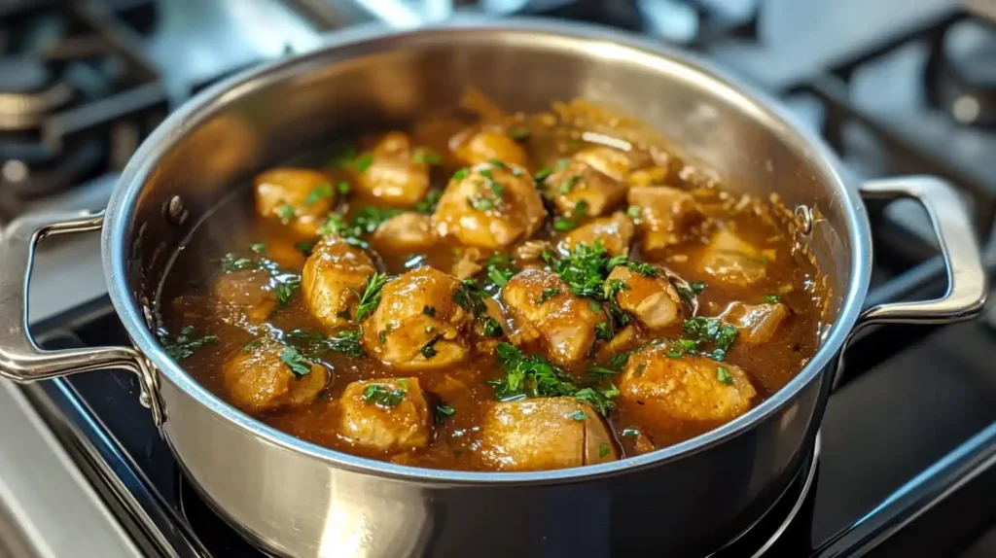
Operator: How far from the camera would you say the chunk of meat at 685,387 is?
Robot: 54.8 cm.
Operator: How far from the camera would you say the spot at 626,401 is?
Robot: 55.6 cm.
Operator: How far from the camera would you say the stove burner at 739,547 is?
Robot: 53.7 cm.
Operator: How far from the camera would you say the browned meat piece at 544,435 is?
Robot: 52.1 cm.
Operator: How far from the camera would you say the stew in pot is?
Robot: 60.2 cm.
